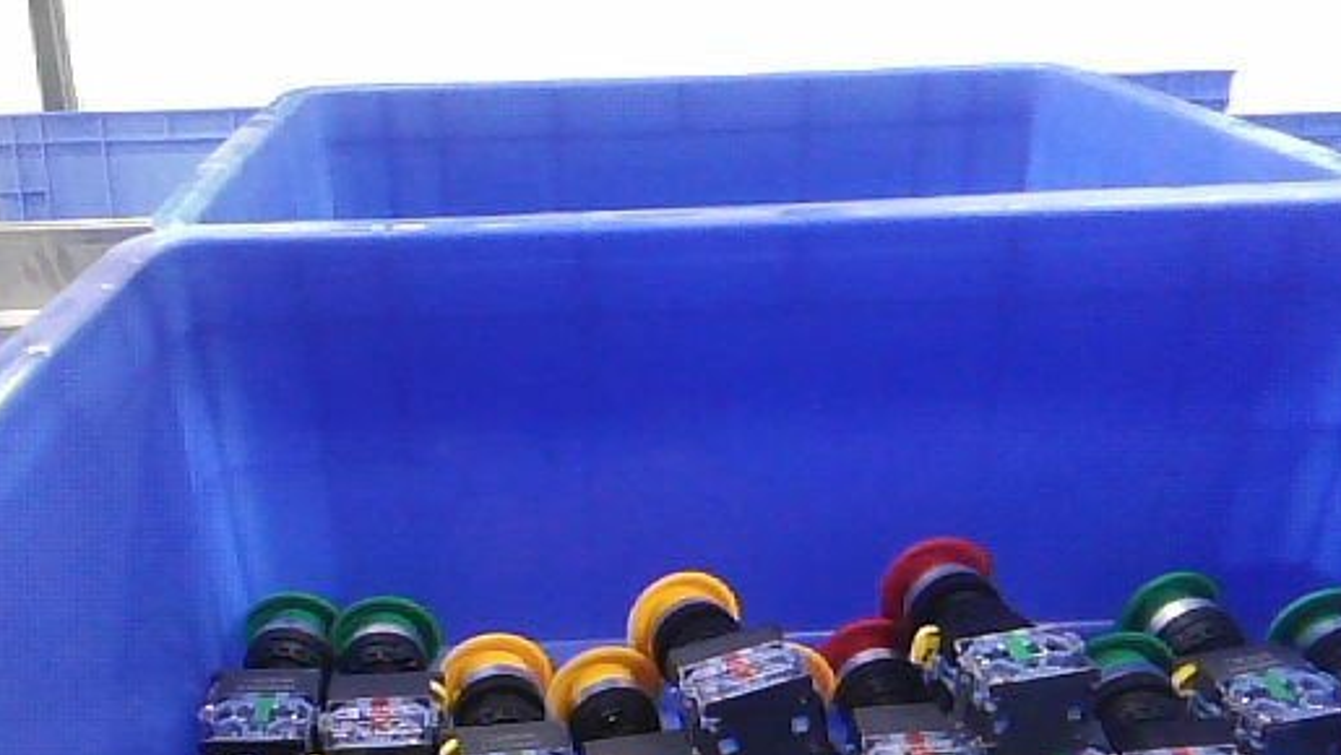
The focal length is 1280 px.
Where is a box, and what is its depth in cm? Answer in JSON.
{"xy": [977, 128], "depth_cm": 71.2}
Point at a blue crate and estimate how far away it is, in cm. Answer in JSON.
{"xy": [503, 420], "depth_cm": 43.3}
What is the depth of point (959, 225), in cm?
41.0
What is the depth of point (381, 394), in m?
0.426
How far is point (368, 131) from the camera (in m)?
0.699
